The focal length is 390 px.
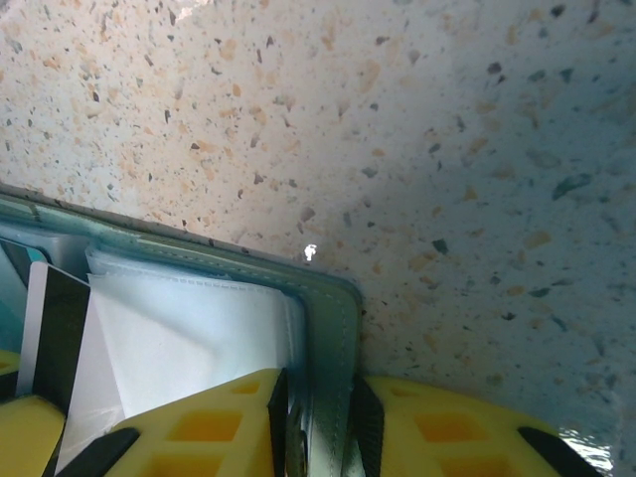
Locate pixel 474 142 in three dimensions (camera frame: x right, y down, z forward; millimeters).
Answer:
(24, -15, 59)

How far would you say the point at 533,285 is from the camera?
6.4 centimetres

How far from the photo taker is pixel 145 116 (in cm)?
8.6

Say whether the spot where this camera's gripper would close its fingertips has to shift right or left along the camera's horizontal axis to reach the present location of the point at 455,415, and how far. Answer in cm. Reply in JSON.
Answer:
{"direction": "right", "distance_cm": 2.3}

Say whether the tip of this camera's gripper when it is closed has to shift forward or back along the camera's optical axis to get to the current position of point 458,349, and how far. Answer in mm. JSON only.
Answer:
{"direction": "back", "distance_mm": 19}

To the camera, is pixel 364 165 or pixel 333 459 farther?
pixel 333 459

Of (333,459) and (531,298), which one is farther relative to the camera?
(333,459)

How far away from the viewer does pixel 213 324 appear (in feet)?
0.312

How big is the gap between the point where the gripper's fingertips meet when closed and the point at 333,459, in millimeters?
20

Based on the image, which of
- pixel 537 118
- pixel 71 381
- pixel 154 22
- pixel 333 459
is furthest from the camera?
pixel 71 381

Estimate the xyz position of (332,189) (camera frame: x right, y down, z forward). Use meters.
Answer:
(0.002, -0.010, 0.073)

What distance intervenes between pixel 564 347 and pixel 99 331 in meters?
0.115

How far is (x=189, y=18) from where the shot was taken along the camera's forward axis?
72 mm

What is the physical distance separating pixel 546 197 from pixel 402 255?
0.082ft

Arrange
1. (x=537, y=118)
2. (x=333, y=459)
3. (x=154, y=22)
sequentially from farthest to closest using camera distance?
(x=333, y=459) > (x=154, y=22) > (x=537, y=118)

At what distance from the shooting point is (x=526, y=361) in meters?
0.069

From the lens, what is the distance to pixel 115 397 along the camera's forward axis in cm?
12.1

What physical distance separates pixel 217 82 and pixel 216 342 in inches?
2.36

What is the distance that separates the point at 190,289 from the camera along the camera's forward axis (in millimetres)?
94

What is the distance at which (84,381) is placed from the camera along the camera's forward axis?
0.118 m

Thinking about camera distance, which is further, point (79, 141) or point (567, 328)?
point (79, 141)

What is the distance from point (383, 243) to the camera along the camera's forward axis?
7.3 cm

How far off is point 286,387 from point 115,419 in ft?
0.238

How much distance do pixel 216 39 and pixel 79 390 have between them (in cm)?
11.2

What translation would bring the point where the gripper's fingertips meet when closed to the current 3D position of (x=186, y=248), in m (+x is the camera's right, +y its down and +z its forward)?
(-0.034, -0.033, 0.001)

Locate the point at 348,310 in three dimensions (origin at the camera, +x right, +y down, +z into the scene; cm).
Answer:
(0.6, 1.4, 8.1)

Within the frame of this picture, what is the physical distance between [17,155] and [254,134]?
8.6 centimetres
